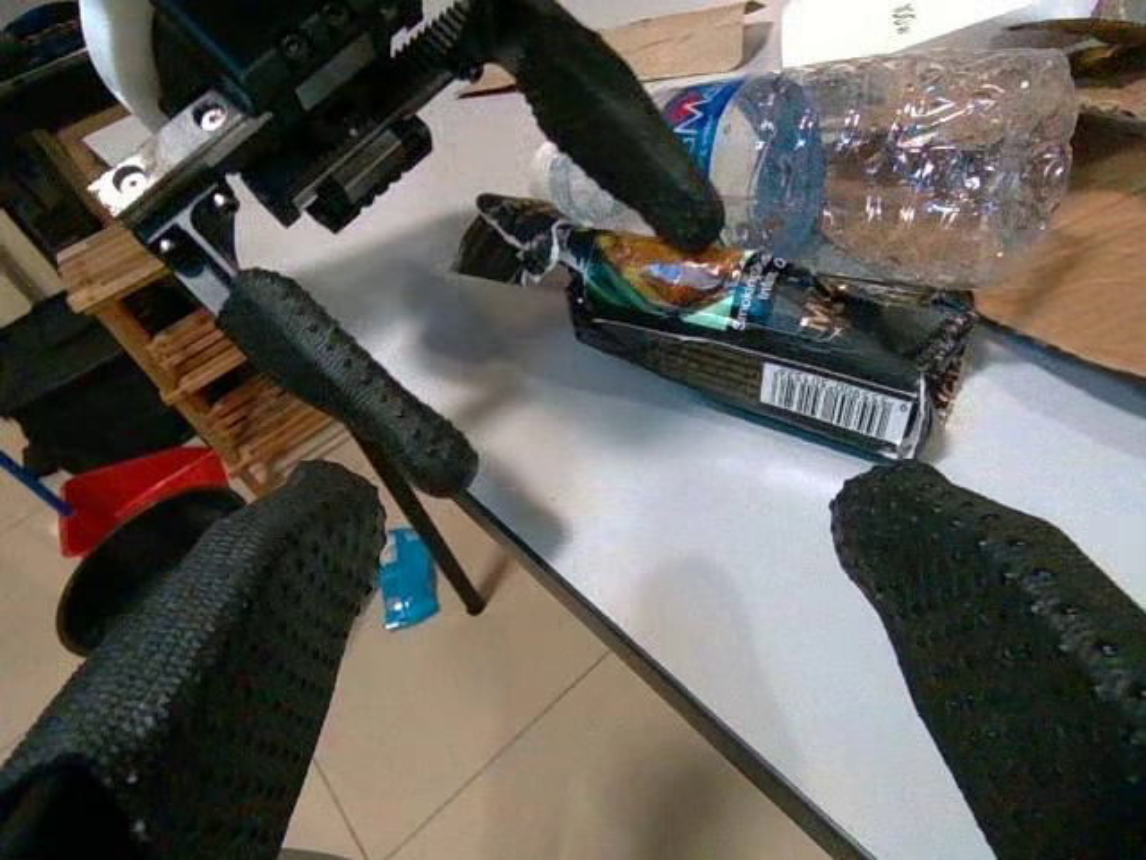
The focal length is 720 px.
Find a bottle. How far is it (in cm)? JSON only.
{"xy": [901, 169], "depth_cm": 15.4}
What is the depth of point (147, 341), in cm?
112.7
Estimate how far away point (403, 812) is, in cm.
84.8
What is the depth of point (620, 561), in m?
0.15
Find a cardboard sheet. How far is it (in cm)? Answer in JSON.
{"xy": [690, 43], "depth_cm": 33.9}
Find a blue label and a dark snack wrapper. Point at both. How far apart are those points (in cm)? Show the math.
Blue label: at (693, 111), depth ≈ 18.0 cm
Dark snack wrapper: at (846, 362), depth ≈ 15.1 cm
Difference in the image plane ≈ 7.0 cm
Depth difference = 18.0 - 15.1 = 2.9 cm
Distance = sqrt(difference in the image plane^2 + depth difference^2) = sqrt(7.0^2 + 2.9^2) = 7.6 cm
